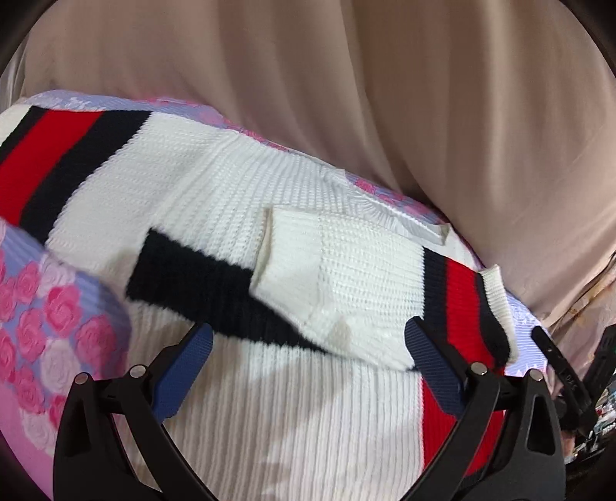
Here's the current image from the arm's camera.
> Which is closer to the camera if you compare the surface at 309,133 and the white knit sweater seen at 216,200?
The white knit sweater seen at 216,200.
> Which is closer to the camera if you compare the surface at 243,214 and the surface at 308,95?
The surface at 243,214.
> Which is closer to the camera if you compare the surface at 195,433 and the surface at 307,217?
The surface at 195,433.
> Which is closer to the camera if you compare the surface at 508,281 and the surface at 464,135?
The surface at 464,135.
